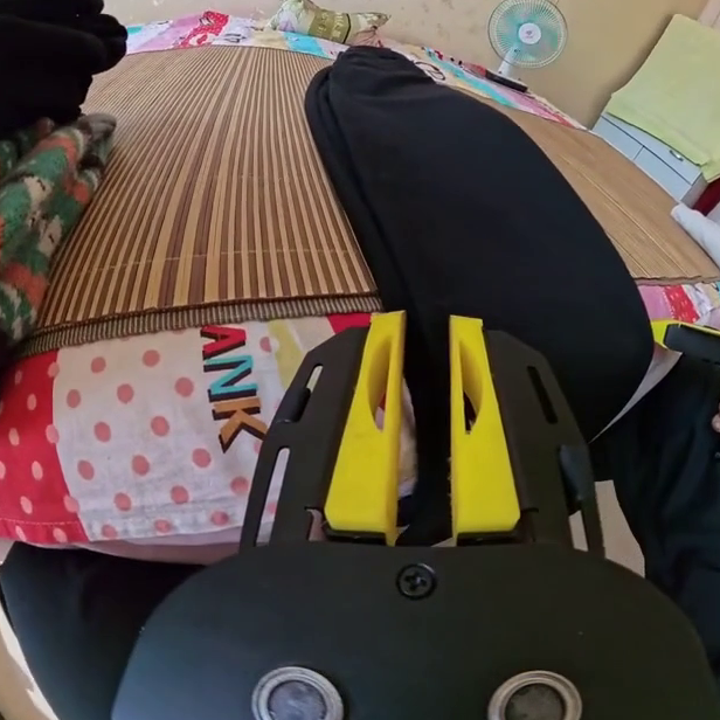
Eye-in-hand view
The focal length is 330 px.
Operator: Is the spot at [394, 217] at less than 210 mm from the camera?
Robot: Nope
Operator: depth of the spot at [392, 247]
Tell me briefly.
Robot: Maybe 309 mm.
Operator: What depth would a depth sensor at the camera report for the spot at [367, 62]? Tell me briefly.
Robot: About 742 mm from the camera.
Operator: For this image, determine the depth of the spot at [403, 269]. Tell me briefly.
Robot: 293 mm, roughly.
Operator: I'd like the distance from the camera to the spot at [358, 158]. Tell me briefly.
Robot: Maybe 391 mm.
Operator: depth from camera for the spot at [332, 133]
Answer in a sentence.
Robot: It's about 460 mm away.
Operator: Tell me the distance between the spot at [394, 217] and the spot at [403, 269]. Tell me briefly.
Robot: Estimated: 79 mm.
